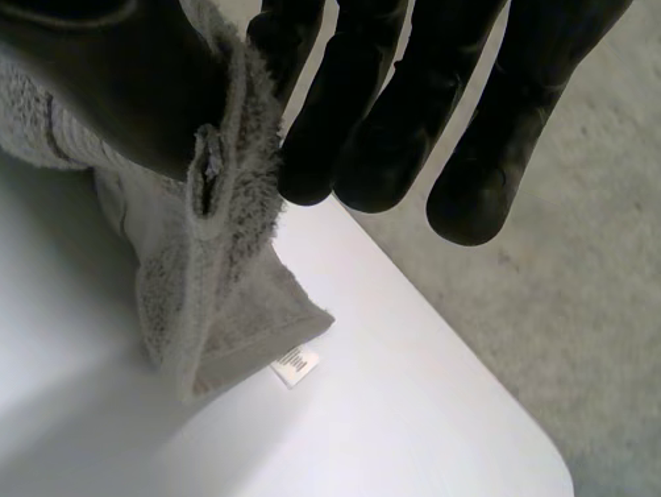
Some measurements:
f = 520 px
The distance from the camera to pixel (439, 392) exceeds that to the small white label near (298, 364) by 4.6 inches.
The camera is separated from pixel (615, 439) by 24.4 inches.
Measured point to point, pixel (647, 479) and the small white label near (298, 364) are 18.4 inches apart.
Pixel (653, 28) has a depth from the camera of 20.8 inches.
